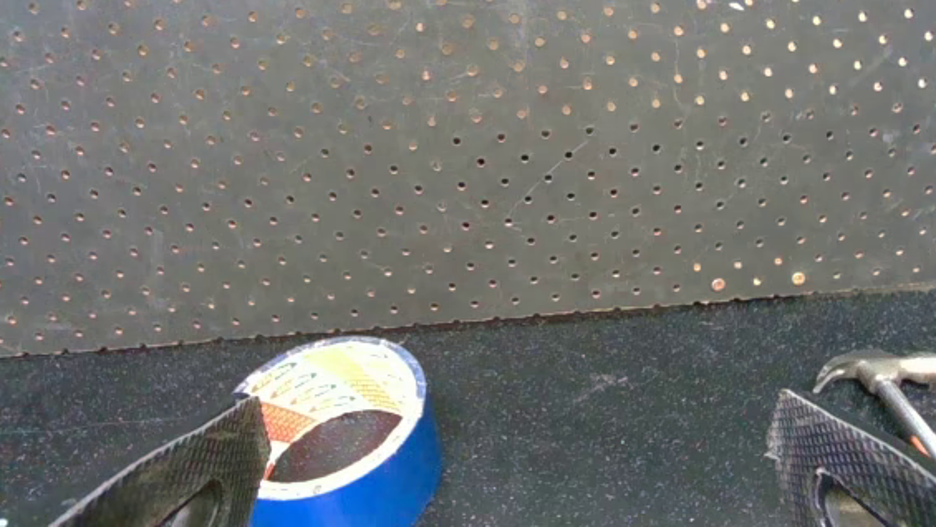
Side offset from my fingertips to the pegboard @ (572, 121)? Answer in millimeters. 26 millimeters right
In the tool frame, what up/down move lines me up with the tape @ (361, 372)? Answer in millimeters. 115 millimeters down
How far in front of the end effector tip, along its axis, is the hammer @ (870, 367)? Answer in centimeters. 14.2 centimeters
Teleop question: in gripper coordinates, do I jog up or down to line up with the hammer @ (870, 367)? Down
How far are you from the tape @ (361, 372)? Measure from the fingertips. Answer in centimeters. 19.2 centimeters
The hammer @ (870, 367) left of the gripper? No
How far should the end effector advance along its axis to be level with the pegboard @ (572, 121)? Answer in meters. 0.231 meters
